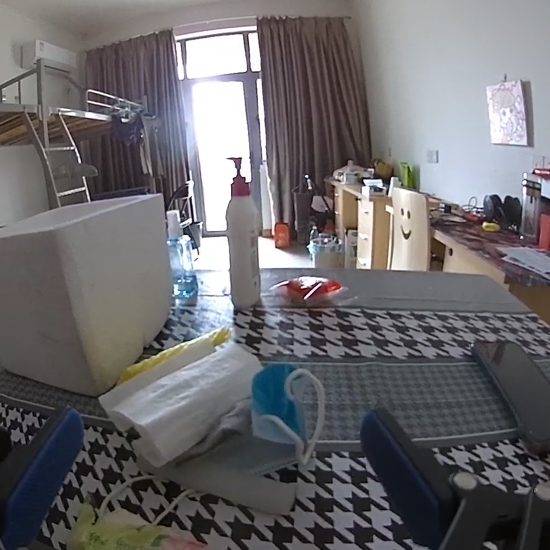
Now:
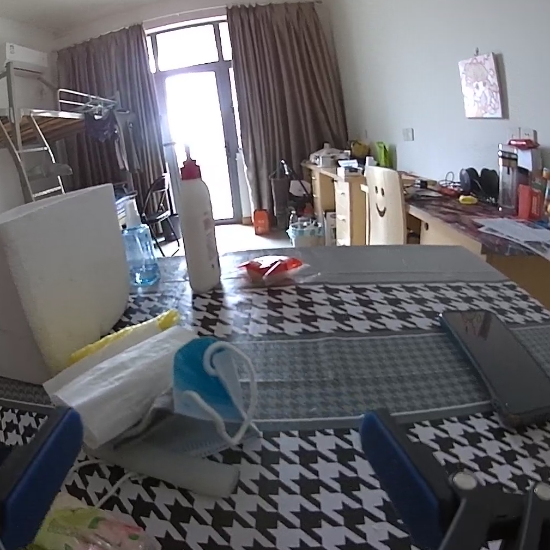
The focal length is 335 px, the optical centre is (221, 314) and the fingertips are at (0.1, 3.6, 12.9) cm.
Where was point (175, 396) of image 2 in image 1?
[253, 419]
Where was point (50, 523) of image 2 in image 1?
[117, 542]
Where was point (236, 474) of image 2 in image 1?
[293, 492]
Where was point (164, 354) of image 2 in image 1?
[225, 374]
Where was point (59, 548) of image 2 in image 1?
out of view
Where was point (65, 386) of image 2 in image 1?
[125, 401]
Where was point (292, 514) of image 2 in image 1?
[347, 530]
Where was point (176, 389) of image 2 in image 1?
[254, 412]
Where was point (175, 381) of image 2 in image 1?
[253, 404]
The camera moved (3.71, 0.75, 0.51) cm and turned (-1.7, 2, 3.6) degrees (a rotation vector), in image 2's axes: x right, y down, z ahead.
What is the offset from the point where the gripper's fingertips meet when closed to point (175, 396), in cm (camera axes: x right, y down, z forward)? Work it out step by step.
Same point in image 1: (253, 419)
Lens distortion: small
Without the rotation = (253, 419) rotated by (1.7, -2, -3.6) degrees = (247, 406)
Shift in x = 247 - 175 = 72 px
Pixels from centre = 247 - 221 = 26 px
Depth = (focal length * move right - pixels from centre * move ahead) / shift = (335 * 3.71 - 26 * 0.51) / 72 = (1242.85 - 13.26) / 72 = 1229.59 / 72 = 17.1 cm
Right of the camera = (x - centre x) * depth / focal length = (175 - 221) * 17.1 / 335 = -2.3 cm
Down from the camera = (y - centre y) * depth / focal length = (396 - 314) * 17.1 / 335 = 4.2 cm
Offset = (right, down, depth) - fingertips = (-2.3, 4.2, 17.1) - (0.1, 3.6, 12.9) = (-2.4, 0.6, 4.2) cm
Is that point where the fingertips would close? no
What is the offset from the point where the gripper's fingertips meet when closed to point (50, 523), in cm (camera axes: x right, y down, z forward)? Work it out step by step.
Same point in image 1: (117, 542)
Lens distortion: too large to triangulate
Depth by eye: about 12.9 cm
Right of the camera: about -8.7 cm
Down from the camera: about 10.7 cm
Offset = (right, down, depth) - fingertips = (-8.7, 10.7, 12.9) - (0.1, 3.6, 12.9) = (-8.8, 7.1, 0.0) cm
Is that point where the fingertips would close? no
